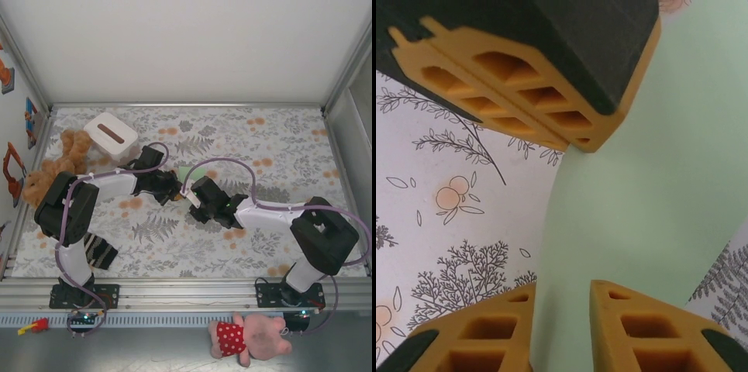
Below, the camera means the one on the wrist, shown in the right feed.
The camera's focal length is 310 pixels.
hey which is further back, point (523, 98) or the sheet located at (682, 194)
The sheet located at (682, 194).
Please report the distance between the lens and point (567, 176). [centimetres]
Estimated at 14.0 centimetres.
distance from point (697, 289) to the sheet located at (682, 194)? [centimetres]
Looks like 4.6 centimetres.
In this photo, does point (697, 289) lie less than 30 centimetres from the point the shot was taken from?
yep
